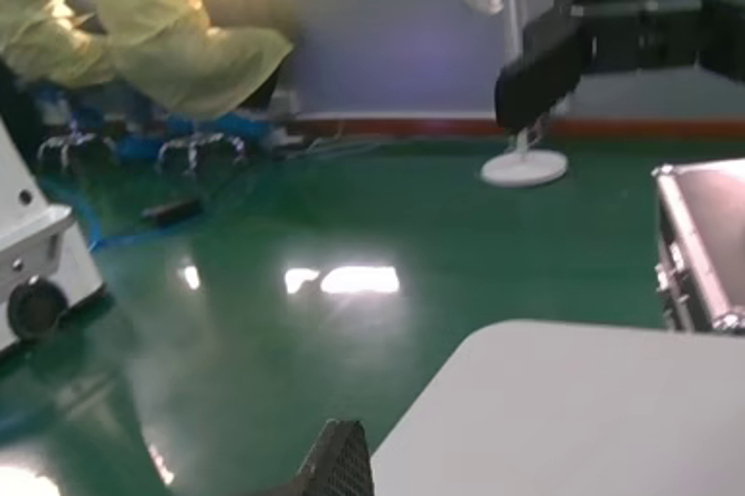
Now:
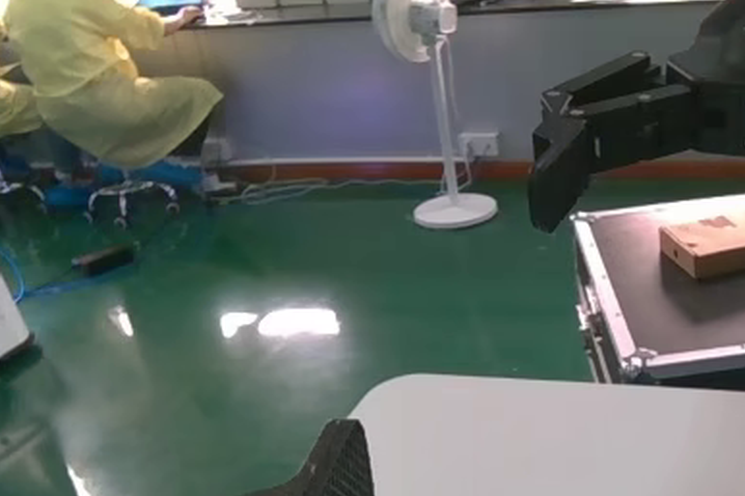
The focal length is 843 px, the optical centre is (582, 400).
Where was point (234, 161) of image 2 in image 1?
[302, 115]
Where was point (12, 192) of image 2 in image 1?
[86, 143]
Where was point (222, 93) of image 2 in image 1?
[292, 45]
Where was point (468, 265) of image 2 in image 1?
[536, 224]
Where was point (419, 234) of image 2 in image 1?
[486, 192]
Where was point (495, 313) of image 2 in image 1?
[564, 274]
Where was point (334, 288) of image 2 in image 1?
[399, 245]
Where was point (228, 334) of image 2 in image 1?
[292, 290]
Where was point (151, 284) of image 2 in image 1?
[219, 237]
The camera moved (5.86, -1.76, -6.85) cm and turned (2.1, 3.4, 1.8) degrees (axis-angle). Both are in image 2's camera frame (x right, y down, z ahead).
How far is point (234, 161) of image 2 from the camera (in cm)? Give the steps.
In image 1: (302, 115)
Lens distortion: small
Without the rotation = (302, 115) rotated by (-2.1, -3.4, -1.8) degrees = (240, 153)
Disparity in y = 153 - 161 = -8 px, too small to triangulate
Depth by eye: about 372.5 cm
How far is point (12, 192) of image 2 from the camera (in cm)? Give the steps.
In image 1: (86, 143)
Lens distortion: too large to triangulate
Depth by eye: about 367.8 cm
